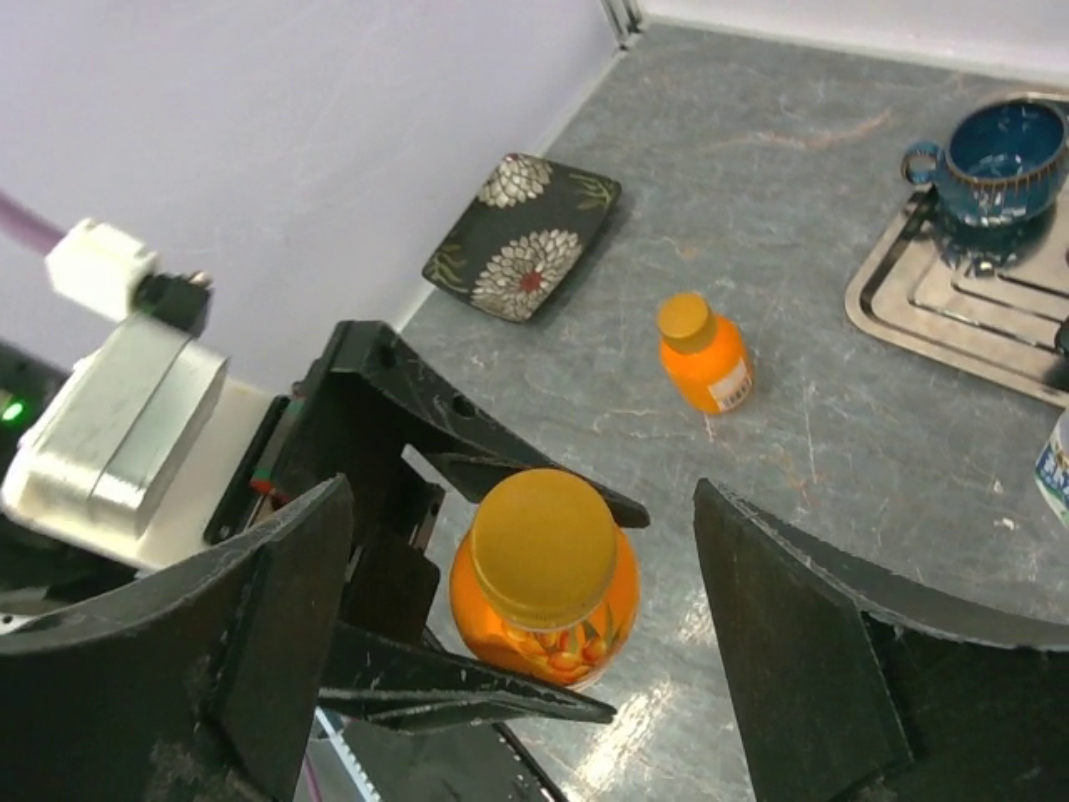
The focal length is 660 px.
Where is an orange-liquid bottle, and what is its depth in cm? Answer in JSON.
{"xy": [543, 580], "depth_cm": 17.0}
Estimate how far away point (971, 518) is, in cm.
44.3
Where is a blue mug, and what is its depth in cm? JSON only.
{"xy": [1004, 162], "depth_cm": 50.3}
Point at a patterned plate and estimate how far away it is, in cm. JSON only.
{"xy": [540, 209], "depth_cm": 74.8}
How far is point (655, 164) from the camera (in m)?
0.709
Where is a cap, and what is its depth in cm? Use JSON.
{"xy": [543, 527], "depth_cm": 17.6}
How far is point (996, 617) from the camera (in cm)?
7.3
